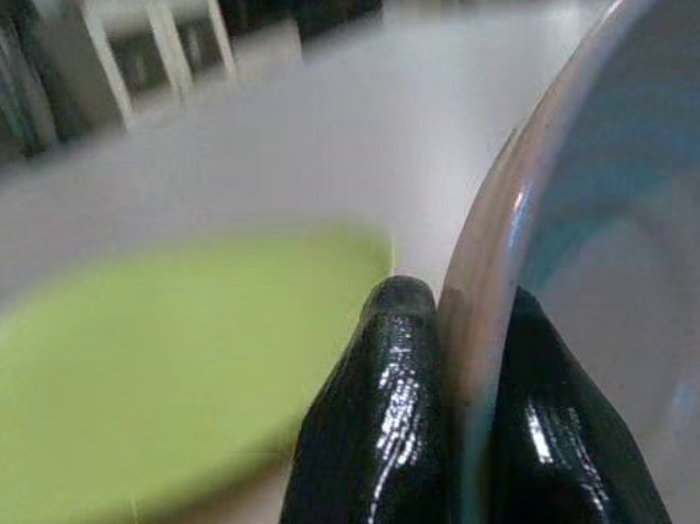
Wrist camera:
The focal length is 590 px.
the spot at (678,304) camera range: 13.6 cm.
depth reading for the spot at (605,426): 6.0 cm.
range to the spot at (23,320): 35.4 cm.
camera range to the spot at (231,498): 21.6 cm.
the spot at (386,254) z-depth: 31.2 cm.
the spot at (518,259) depth value: 6.4 cm.
lens-to-spot at (655,239) distance: 13.0 cm.
real distance the spot at (605,426) to the spot at (518,259): 2.0 cm.
